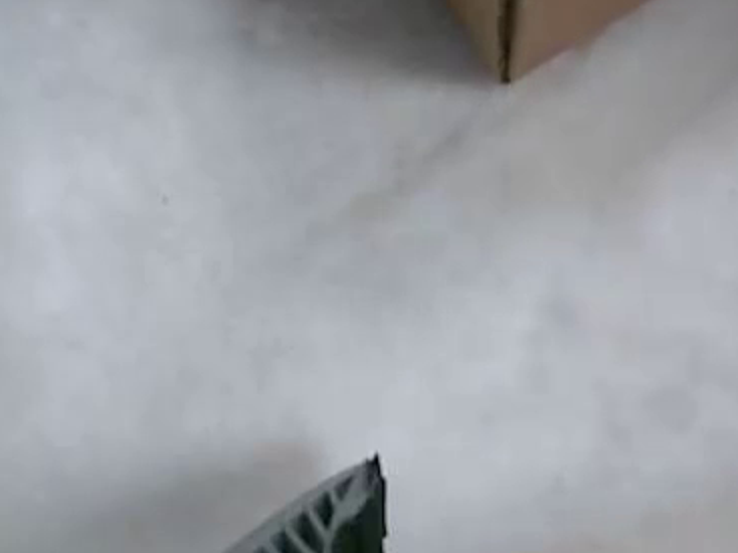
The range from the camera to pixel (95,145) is 16.1 centimetres.
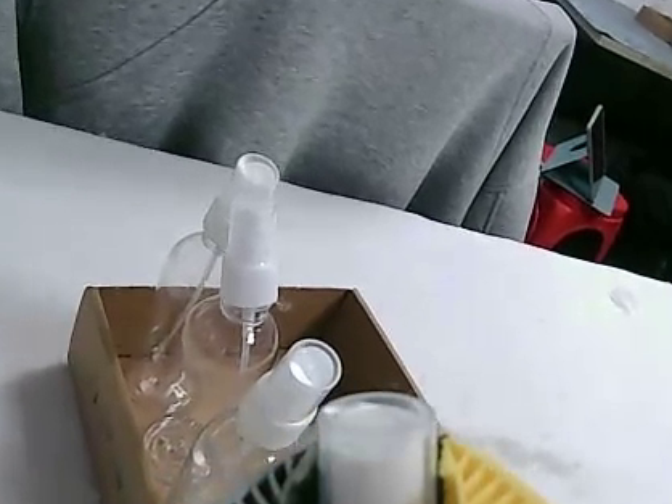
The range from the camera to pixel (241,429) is 24.5 centimetres.
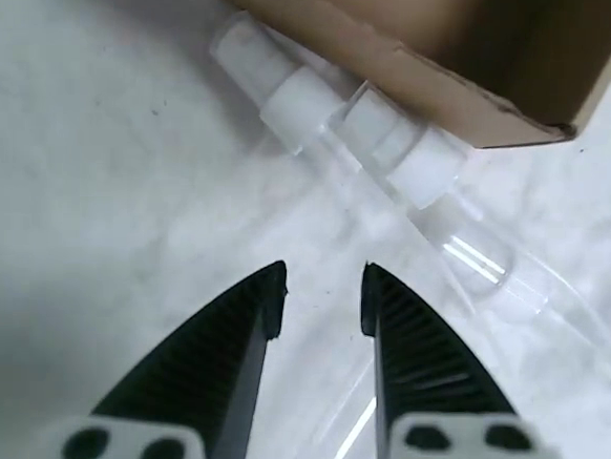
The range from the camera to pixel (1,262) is 16.6 centimetres.
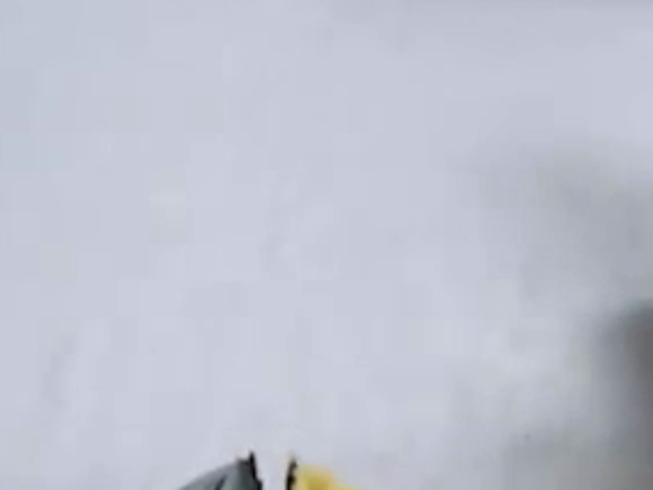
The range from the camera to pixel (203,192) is 32.9 centimetres.
